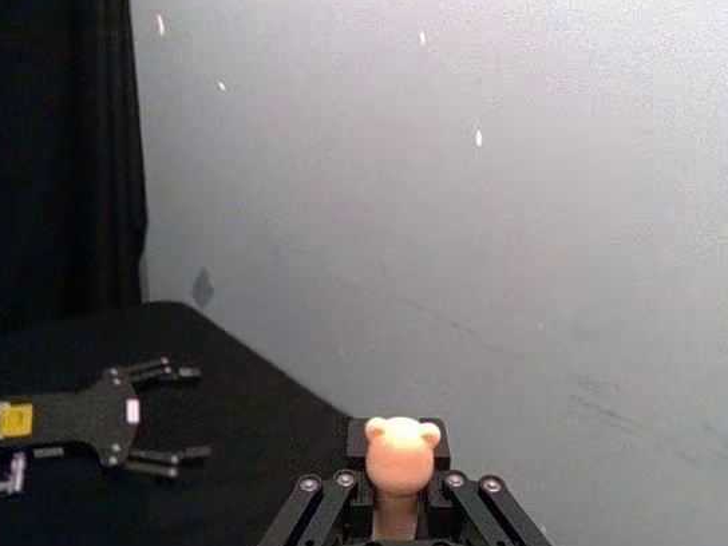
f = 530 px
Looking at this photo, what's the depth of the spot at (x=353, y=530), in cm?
13.2 centimeters
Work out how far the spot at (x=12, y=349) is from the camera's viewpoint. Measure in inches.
28.7 inches
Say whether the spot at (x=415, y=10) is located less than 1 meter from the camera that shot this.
Yes
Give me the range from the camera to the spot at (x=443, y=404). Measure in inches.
22.0 inches
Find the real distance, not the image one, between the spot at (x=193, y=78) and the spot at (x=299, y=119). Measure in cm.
26.1 centimeters
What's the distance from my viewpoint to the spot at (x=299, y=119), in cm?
64.4 centimeters
